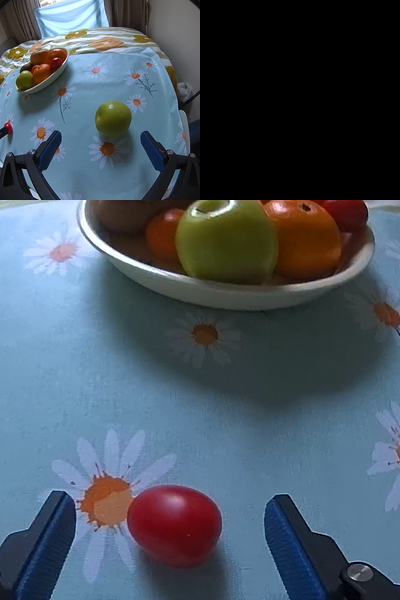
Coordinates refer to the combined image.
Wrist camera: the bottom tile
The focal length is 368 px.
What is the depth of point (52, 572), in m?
0.090
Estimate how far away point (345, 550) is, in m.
0.137
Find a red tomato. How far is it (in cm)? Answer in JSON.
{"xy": [174, 526], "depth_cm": 12.1}
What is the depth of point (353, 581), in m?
0.069
